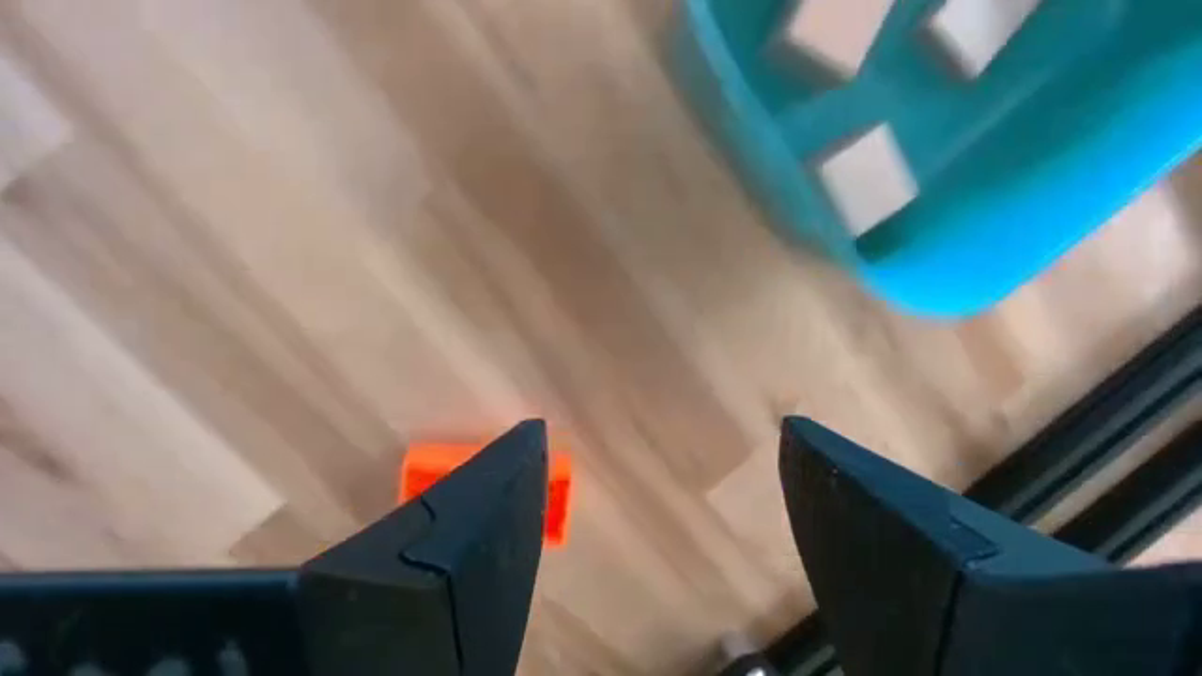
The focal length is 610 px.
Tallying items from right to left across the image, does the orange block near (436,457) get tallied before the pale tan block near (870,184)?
no

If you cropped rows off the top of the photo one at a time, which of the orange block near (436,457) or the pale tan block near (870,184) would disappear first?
the pale tan block

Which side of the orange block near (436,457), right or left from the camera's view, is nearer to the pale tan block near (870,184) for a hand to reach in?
right

